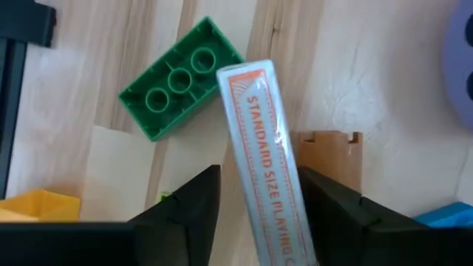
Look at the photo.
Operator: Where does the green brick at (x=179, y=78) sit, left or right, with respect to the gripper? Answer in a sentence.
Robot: To bring the tool in line with the green brick at (x=179, y=78), nudge it left.
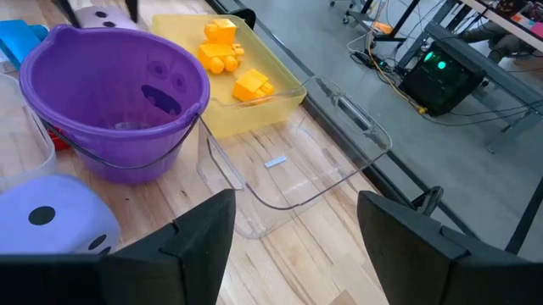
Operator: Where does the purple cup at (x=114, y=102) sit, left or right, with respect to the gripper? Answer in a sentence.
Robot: To bring the tool in line with the purple cup at (x=114, y=102), nudge it left.
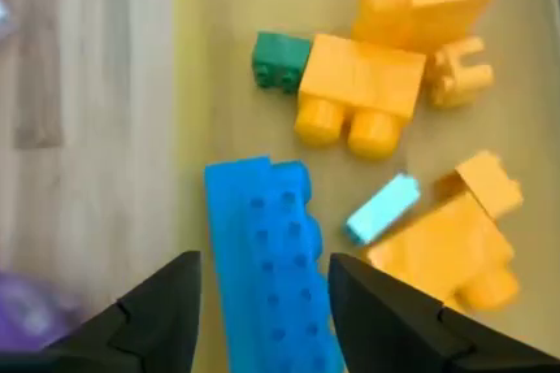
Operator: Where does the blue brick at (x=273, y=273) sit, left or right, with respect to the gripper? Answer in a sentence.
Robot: To bring the tool in line with the blue brick at (x=273, y=273), nudge it right.
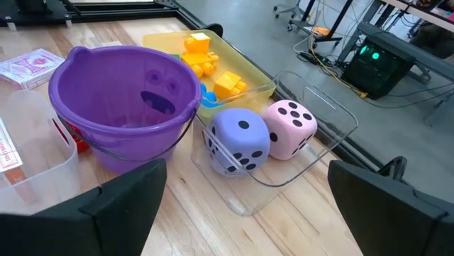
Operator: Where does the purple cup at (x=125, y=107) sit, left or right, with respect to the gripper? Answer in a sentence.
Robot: To bring the tool in line with the purple cup at (x=125, y=107), nudge it left.
